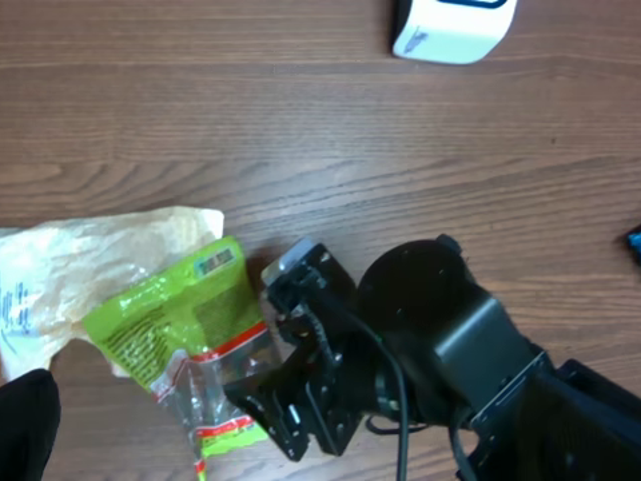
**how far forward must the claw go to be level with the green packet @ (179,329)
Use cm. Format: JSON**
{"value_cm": 21.7}

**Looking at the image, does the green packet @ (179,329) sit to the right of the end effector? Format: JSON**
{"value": false}

